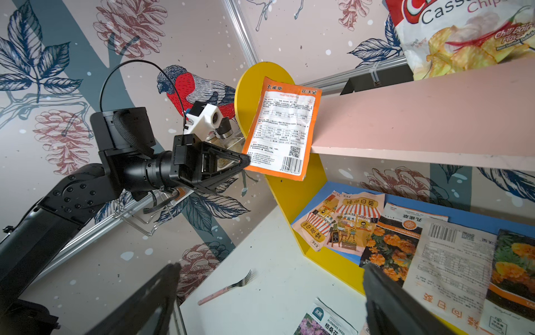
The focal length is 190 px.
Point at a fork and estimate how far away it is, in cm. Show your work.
Location: (242, 283)
Endpoints: (207, 301), (251, 275)
Size in the image = sqrt((251 - 207)^2 + (301 - 275)^2) = 51 px
Real size: about 17.0 cm
Depth = focal length * real size / size in the image = 190 * 17.0 / 51 = 63.3 cm
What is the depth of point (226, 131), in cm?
65.4
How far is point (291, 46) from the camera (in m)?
0.637
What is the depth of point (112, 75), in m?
0.552
